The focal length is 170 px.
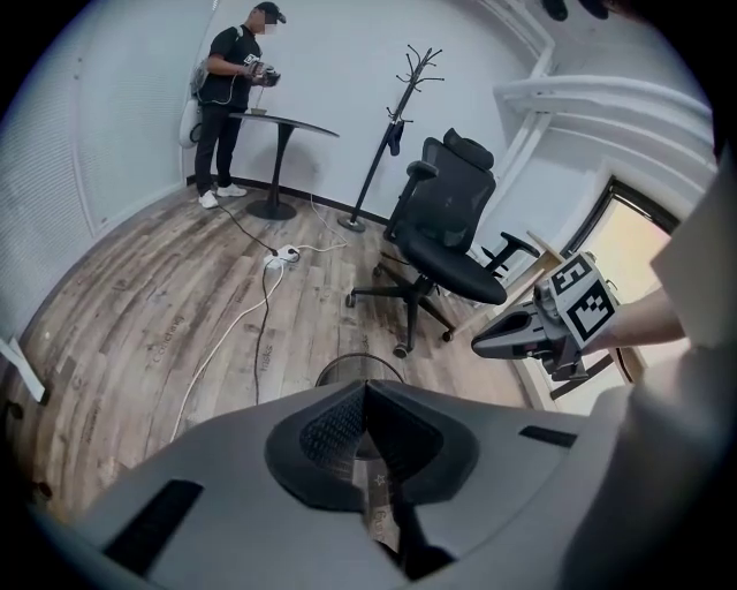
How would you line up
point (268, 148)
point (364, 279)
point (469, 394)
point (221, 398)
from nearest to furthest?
point (221, 398)
point (469, 394)
point (364, 279)
point (268, 148)

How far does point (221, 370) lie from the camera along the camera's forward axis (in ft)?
1.492

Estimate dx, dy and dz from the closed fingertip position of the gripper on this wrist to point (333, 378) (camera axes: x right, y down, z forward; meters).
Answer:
(-0.127, 0.255, 0.494)

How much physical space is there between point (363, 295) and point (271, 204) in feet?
3.713

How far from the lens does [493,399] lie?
2.586ft

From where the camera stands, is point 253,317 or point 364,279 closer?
point 253,317

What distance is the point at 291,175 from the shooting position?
61.03 inches

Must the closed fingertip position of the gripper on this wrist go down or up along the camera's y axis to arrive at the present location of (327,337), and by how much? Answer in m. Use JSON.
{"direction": "down", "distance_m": 0.123}

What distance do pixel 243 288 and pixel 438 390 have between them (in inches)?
40.68

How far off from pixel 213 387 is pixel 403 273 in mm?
1341

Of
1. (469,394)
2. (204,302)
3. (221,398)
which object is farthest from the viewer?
(469,394)

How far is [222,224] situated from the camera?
3.142 ft

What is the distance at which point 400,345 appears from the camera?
774mm

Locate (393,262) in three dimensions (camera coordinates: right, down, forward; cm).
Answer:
(24.0, -29.1, 144.9)

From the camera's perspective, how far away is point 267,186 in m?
1.575

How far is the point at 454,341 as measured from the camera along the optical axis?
1.017 m

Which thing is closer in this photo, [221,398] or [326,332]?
[221,398]

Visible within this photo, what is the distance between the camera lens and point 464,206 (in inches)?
34.16

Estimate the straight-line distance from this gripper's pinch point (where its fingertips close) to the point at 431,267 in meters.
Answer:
0.498

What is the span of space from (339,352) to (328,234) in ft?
3.344

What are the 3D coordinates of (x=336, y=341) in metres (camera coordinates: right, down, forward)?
(-0.122, 0.197, 0.725)

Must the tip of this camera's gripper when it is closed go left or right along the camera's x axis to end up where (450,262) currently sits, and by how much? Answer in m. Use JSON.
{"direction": "right", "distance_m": 0.300}

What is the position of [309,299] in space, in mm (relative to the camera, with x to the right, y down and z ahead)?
(-275, 14, 826)

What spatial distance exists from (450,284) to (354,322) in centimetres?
47.9

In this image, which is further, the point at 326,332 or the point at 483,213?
the point at 483,213

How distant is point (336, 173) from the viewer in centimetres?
158.1

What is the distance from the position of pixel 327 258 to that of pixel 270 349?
2.334 ft
